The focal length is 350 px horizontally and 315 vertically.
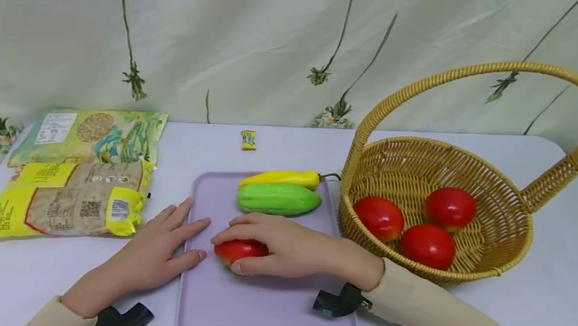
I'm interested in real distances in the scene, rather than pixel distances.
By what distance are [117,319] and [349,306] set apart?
0.262 metres

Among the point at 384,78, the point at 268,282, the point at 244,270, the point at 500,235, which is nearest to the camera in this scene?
the point at 244,270

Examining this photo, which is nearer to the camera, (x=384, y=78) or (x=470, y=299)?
(x=470, y=299)

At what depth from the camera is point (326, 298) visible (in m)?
0.394

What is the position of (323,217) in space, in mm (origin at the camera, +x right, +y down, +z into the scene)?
(53, 91, 522)

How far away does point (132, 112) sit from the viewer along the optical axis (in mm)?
612

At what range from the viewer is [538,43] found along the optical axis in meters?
0.541

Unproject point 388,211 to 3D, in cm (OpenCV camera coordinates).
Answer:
(13.6, 7.3, 47.3)

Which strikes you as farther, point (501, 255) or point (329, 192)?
point (329, 192)

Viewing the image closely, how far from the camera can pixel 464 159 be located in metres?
0.550

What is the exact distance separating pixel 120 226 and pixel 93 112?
0.276 meters

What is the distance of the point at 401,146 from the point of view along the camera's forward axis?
1.846 feet

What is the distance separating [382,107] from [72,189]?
427mm

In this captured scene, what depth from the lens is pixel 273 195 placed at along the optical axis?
0.493m

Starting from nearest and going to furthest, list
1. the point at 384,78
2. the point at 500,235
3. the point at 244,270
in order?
the point at 244,270 < the point at 500,235 < the point at 384,78

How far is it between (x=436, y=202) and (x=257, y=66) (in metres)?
0.355

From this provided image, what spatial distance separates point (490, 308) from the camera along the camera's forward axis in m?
0.465

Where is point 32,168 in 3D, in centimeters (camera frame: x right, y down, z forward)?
(-37.6, 0.8, 49.7)

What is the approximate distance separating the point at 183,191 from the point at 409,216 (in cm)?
35.5

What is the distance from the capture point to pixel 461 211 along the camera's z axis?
0.493 m

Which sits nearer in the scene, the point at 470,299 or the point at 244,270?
the point at 244,270

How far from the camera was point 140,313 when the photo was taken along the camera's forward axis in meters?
0.381

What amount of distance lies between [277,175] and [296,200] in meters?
0.066
